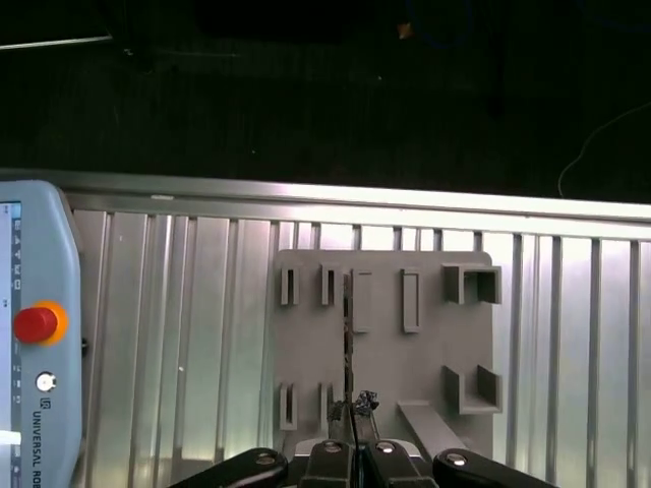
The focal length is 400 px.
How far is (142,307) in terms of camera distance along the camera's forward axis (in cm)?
38.0

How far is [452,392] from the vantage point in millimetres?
358

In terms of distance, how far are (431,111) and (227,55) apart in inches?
24.92

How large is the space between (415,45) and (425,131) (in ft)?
0.896

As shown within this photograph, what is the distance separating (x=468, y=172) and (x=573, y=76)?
0.458 m

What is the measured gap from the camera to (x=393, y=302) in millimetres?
380

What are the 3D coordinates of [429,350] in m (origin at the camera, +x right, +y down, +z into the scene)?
(0.099, 0.095, 0.378)

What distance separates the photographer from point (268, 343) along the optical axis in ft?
1.248

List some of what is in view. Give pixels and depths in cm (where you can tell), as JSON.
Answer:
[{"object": "ram", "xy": [349, 341]}, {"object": "red button", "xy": [36, 323], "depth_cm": 31.8}, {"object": "ribbed metal table", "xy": [182, 337], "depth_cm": 38.0}, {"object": "grey slotted fixture", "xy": [428, 356], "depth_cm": 37.8}]

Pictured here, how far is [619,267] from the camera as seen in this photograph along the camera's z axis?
39.5 cm

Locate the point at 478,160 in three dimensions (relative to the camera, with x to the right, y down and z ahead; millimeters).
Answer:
(461, -267, 1199)

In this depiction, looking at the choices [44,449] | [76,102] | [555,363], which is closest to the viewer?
[44,449]

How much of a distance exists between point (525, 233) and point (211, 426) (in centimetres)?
35.5

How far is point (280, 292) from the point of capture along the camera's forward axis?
0.380 m

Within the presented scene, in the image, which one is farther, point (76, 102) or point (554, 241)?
point (76, 102)

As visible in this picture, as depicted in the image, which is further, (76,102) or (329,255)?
(76,102)

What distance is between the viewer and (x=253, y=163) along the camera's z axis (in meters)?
1.179

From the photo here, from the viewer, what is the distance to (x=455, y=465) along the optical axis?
0.104 metres
